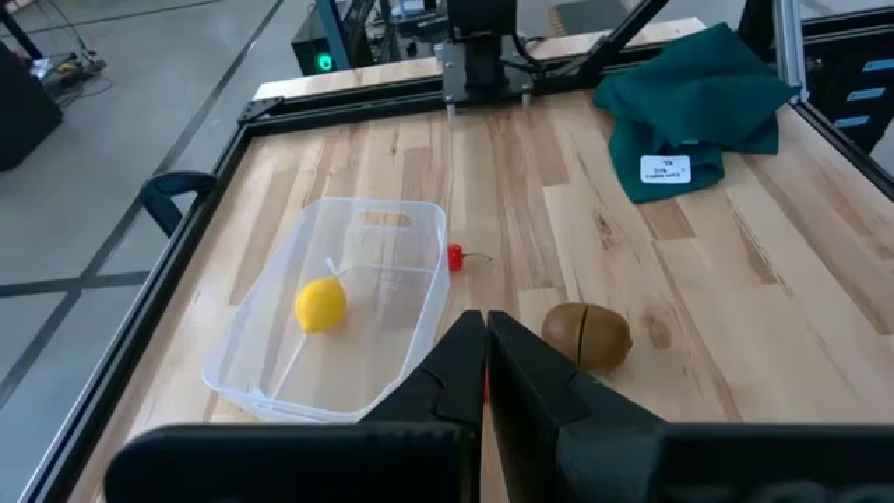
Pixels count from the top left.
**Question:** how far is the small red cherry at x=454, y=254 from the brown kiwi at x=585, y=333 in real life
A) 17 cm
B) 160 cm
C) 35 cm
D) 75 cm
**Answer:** A

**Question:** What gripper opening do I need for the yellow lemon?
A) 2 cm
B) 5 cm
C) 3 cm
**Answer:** B

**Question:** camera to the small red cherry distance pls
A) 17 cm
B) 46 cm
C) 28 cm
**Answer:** B

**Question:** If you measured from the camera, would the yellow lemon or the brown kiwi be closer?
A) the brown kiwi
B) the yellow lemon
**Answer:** A

